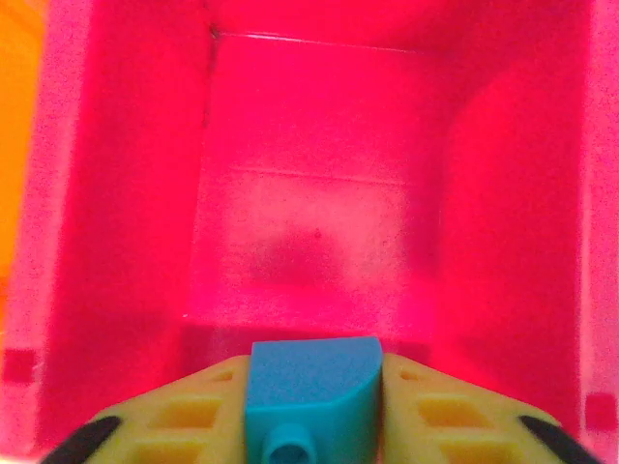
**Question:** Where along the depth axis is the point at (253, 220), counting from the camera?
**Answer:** 15.0 cm

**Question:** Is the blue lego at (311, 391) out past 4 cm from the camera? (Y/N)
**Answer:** Y

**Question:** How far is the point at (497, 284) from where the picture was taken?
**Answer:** 10.5 cm

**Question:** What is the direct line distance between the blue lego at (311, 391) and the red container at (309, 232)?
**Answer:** 8.5 cm

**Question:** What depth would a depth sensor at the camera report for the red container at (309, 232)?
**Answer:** 15.0 cm

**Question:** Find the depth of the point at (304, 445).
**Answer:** 6.4 cm

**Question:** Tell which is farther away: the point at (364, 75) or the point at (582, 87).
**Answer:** the point at (364, 75)

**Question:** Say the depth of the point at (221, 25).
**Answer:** 14.8 cm

